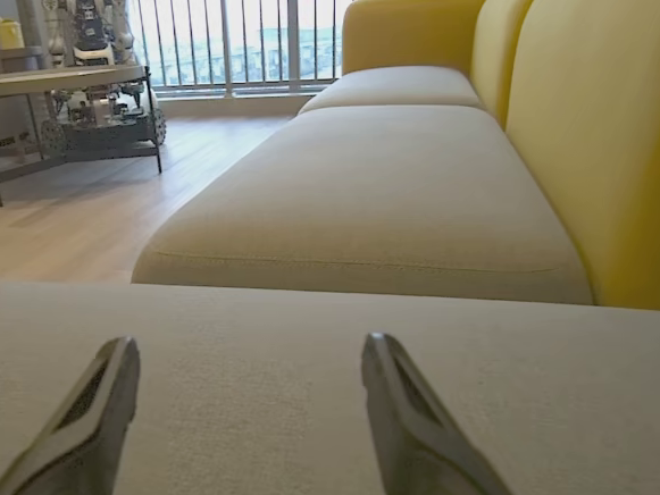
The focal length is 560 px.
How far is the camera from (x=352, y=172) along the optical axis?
0.928m

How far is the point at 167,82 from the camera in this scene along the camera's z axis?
3837mm

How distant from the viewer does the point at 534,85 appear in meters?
1.178

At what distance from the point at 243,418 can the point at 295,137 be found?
966mm

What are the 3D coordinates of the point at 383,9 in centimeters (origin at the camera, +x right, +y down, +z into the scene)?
(23.1, -105.8, 258.8)

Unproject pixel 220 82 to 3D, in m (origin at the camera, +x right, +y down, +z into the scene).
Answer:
(-0.733, -1.117, 3.763)

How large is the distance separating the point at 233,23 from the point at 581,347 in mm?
3641

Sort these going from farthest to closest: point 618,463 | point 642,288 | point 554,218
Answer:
point 554,218 → point 642,288 → point 618,463

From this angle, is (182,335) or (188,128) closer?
(182,335)

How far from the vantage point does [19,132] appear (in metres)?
2.849

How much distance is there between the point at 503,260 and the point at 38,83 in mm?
1879

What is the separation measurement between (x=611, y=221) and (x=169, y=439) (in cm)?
53.3

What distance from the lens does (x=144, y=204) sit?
1.999 metres

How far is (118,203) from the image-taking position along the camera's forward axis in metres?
2.011

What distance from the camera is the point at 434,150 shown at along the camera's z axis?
3.419 ft

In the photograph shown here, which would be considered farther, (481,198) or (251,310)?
(481,198)

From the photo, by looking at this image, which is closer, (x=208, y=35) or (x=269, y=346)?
(x=269, y=346)

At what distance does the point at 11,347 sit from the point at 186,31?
12.151 ft

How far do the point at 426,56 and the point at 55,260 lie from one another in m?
1.779

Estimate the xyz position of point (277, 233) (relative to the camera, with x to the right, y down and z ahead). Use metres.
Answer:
(-0.067, -0.018, 0.723)

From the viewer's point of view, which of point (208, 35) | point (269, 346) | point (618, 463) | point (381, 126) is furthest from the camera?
point (208, 35)

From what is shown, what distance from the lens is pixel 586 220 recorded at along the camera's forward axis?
2.367 feet

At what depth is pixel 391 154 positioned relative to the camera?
3.395 ft
